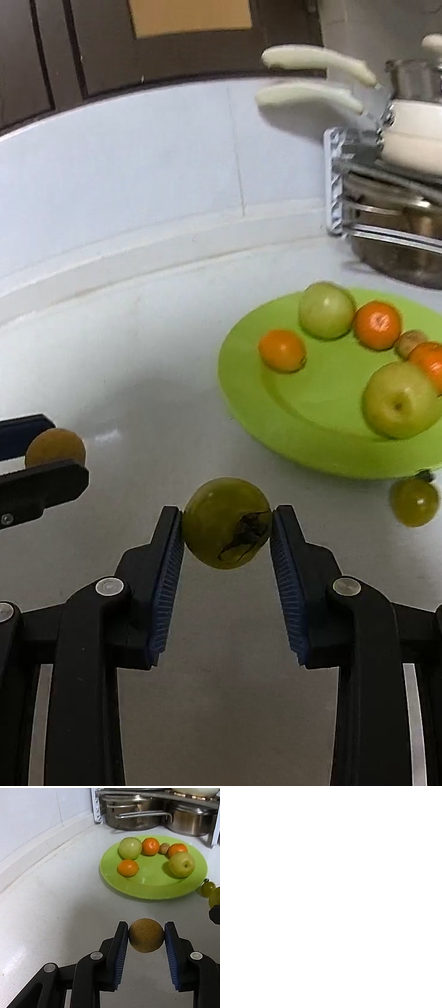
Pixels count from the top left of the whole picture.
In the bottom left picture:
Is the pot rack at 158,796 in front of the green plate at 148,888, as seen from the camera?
No

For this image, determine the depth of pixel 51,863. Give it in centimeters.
39.4

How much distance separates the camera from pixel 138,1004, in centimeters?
15.9

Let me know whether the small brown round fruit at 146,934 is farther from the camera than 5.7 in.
No

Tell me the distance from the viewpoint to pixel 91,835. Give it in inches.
18.6

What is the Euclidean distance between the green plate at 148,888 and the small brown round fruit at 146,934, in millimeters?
166

